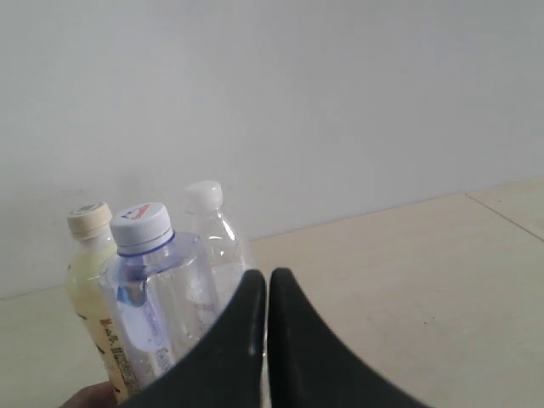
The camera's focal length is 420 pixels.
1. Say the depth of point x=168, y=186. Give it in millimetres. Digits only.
662
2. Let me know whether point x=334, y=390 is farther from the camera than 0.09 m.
Nope
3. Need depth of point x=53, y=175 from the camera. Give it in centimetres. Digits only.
63.6
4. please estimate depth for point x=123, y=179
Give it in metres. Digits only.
0.650
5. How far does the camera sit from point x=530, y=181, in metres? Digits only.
0.711
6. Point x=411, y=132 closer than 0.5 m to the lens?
Nope
